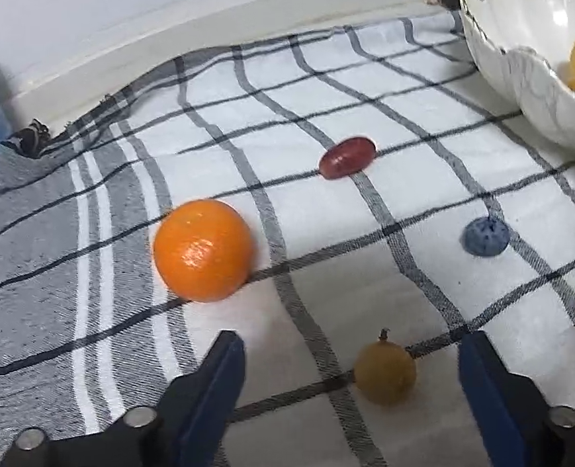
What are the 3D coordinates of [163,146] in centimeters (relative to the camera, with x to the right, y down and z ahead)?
(-9.1, -6.2, 28.2)

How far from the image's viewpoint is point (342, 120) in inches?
10.45

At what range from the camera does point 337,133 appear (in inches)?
10.07

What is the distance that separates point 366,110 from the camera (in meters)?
0.269

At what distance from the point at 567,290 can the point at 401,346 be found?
0.272 ft

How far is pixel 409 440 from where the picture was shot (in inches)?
5.04

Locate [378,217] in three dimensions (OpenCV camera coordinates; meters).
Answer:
(0.046, -0.008, 0.201)

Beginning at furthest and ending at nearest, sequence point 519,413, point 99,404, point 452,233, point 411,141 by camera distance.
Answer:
point 411,141 → point 452,233 → point 99,404 → point 519,413

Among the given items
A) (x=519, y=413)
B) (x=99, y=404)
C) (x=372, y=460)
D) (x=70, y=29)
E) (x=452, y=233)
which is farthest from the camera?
(x=70, y=29)

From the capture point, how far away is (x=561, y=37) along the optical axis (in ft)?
0.917

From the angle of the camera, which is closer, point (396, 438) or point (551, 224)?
point (396, 438)

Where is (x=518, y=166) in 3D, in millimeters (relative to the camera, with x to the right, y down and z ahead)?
(134, -40, 209)

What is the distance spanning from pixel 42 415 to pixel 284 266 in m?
0.145

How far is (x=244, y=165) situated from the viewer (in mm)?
249

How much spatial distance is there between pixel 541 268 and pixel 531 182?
6.2 cm

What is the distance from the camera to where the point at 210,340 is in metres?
0.172

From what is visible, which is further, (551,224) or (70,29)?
(70,29)

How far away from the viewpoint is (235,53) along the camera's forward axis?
34.6cm

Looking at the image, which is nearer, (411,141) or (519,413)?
(519,413)

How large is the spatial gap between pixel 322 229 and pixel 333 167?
39 millimetres

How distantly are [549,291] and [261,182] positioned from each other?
0.539 feet

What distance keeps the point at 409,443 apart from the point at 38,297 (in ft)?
0.691

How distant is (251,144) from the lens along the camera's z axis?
26.3 centimetres
